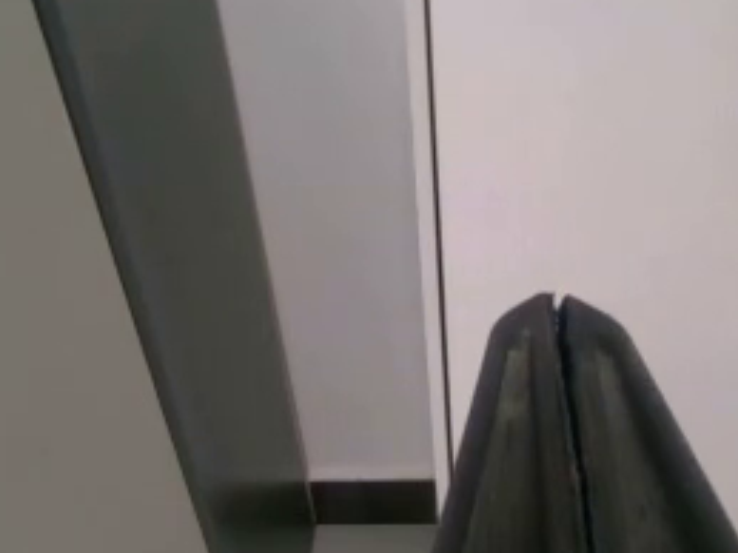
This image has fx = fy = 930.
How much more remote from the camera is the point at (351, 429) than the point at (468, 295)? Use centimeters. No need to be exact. Approx. 43 centimetres.
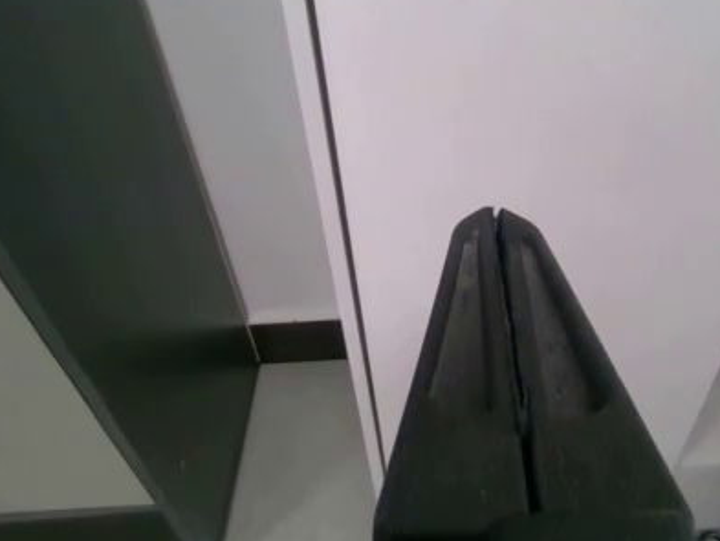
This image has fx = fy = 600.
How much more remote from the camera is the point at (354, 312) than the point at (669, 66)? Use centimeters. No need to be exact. Approx. 11 centimetres.
